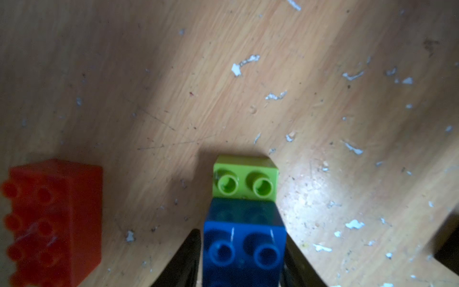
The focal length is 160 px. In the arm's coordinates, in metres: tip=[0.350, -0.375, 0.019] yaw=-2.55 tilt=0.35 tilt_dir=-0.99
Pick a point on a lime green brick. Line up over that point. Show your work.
Lime green brick: at (245, 181)
Spot straight below the gripper: (234, 236)
Error right in the picture ≈ 0.005 m
Error up in the picture ≈ 0.035 m
Picture right, in the arm's axes = (cos(yaw), sin(yaw)) = (cos(-2.55), sin(-2.55)) = (-0.830, -0.558)
Picture up, in the arm's axes = (-sin(yaw), cos(yaw)) = (0.558, -0.830)
Move = error right · picture right + error up · picture up = 0.005 · (-0.830, -0.558) + 0.035 · (0.558, -0.830) = (0.015, -0.032) m
Target = tip + move = (0.350, -0.375) + (0.015, -0.032) = (0.365, -0.407) m
Distance to move = √(0.015² + (-0.032)²) = 0.035 m
Already lined up (within 0.02 m)? 0.035 ≥ 0.02, so no
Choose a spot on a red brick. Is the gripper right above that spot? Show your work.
Red brick: at (55, 219)
Spot straight below the gripper: (234, 236)
Error right in the picture ≈ -0.088 m
Error up in the picture ≈ 0.018 m
Picture right, in the arm's axes = (cos(yaw), sin(yaw)) = (cos(-2.55), sin(-2.55)) = (-0.830, -0.558)
Picture up, in the arm's axes = (-sin(yaw), cos(yaw)) = (0.558, -0.830)
Move = error right · picture right + error up · picture up = -0.088 · (-0.830, -0.558) + 0.018 · (0.558, -0.830) = (0.083, 0.034) m
Target = tip + move = (0.350, -0.375) + (0.083, 0.034) = (0.433, -0.341) m
Distance to move = √(0.083² + 0.034²) = 0.090 m
Lined up (within 0.02 m)? 0.090 ≥ 0.02, so no
